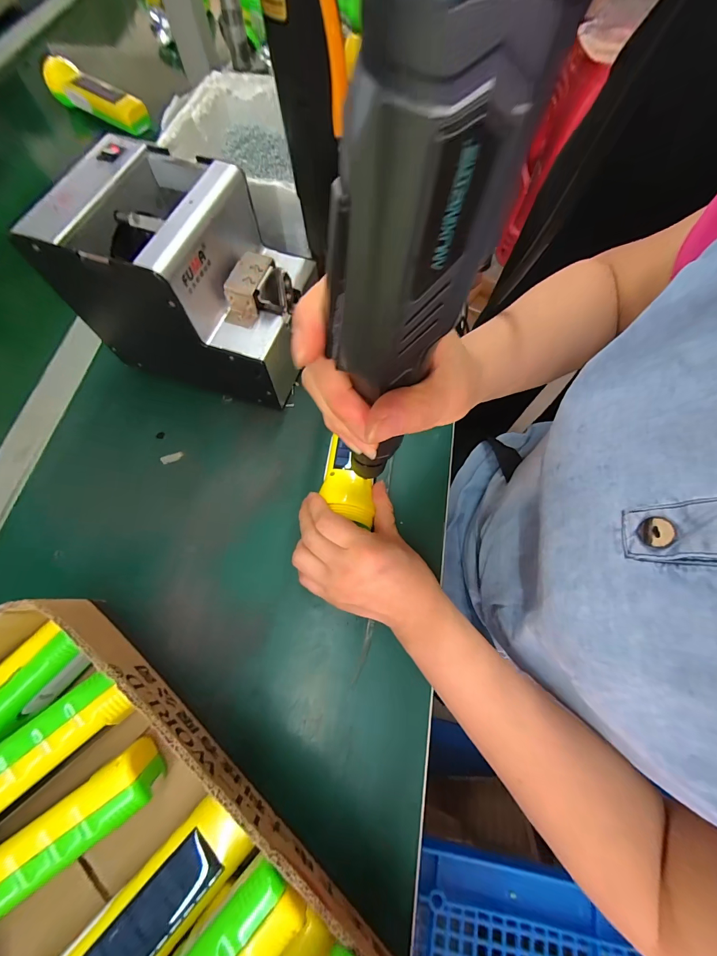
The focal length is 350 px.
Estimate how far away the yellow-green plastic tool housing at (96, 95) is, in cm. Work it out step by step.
Endpoints: (41, 69), (151, 130)
Actual size ≈ 19.3 cm
Size in pixels = √((151 - 41)² + (130 - 69)²) = 126 px
Distance from the camera = focal length × actual size / size in pixels = 350 × 19.3 / 126 = 53.6 cm
